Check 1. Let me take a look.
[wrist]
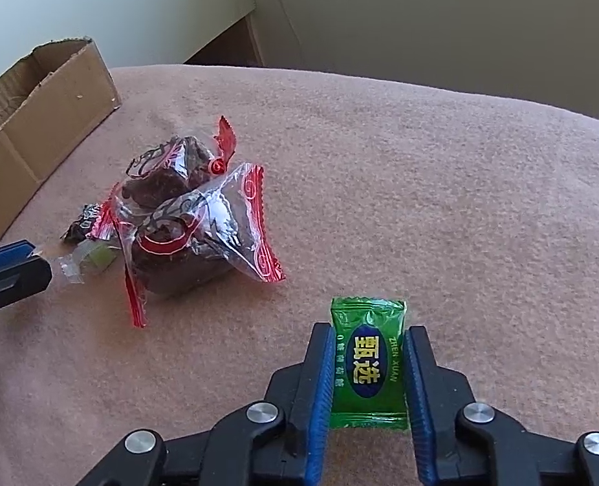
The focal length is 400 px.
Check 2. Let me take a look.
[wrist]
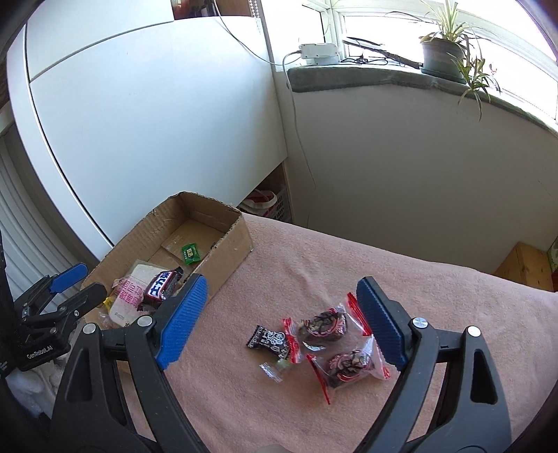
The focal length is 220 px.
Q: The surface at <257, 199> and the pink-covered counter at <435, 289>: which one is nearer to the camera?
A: pink-covered counter at <435, 289>
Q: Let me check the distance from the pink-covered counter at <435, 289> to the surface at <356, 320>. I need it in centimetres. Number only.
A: 11.8
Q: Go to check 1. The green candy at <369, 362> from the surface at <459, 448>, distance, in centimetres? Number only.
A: 4.8
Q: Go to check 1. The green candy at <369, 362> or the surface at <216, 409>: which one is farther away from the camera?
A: surface at <216, 409>
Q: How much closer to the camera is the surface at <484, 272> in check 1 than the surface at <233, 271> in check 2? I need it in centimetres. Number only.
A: 13.3
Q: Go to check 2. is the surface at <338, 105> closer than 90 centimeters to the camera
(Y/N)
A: Y
